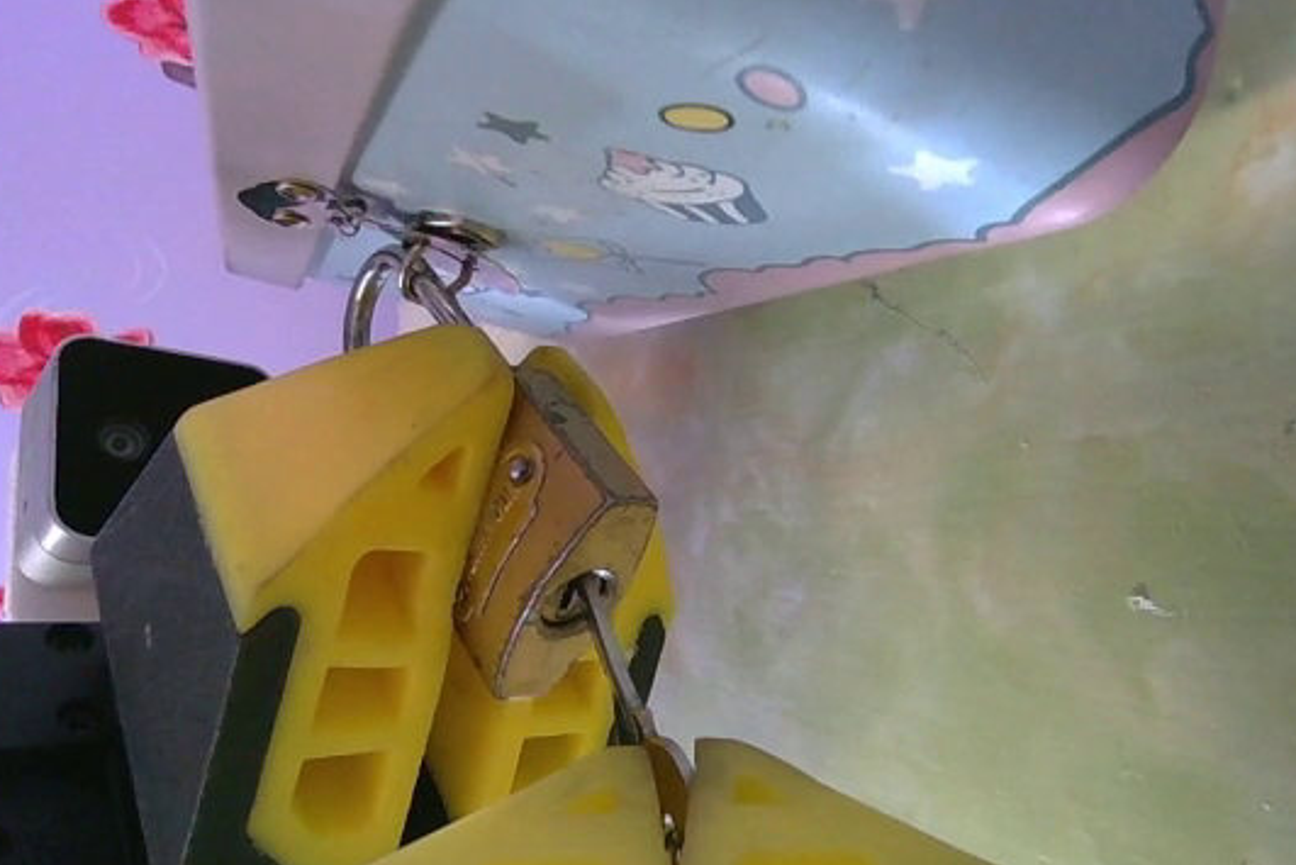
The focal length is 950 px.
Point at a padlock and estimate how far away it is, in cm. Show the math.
Pixel: (561, 559)
Edges: (521, 697), (591, 421)
Size in the image = sqrt((591 - 521)^2 + (697 - 421)^2) = 285 px
Physical size: about 3.3 cm
Depth = focal length * physical size / size in the image = 950 * 3.3 / 285 = 11.0 cm
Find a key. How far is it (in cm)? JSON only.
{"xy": [617, 668], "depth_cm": 11.0}
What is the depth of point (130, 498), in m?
0.123
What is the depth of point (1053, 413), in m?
0.121
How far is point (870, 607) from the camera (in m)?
0.157
